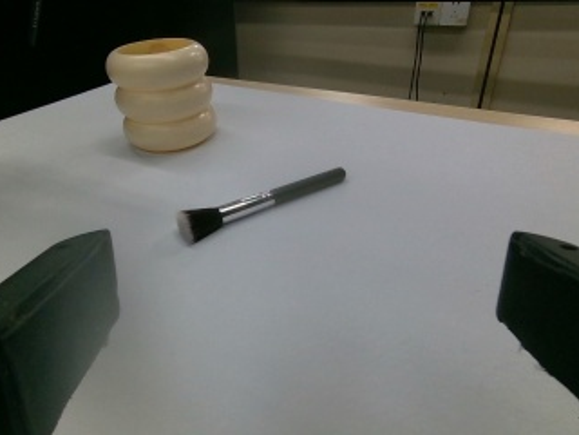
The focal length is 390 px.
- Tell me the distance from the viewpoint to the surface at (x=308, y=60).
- Along the camera's viewing axis, the surface at (x=308, y=60) is 1.61 metres out.
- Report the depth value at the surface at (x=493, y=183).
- From where the picture was taken, the surface at (x=493, y=183) is about 0.33 metres away.
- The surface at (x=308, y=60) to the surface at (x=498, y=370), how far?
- In the real scene, the surface at (x=308, y=60) and the surface at (x=498, y=370) are separated by 1.59 metres, point to point.
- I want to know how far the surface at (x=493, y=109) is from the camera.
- Measured from the camera, the surface at (x=493, y=109) is 1.43 metres away.
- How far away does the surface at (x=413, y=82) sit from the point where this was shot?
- By my estimate, the surface at (x=413, y=82) is 1.48 metres from the camera.
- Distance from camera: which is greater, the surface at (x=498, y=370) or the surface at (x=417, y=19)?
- Of the surface at (x=498, y=370) and the surface at (x=417, y=19), the more distant from the viewpoint is the surface at (x=417, y=19).
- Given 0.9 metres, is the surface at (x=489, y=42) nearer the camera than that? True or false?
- False.
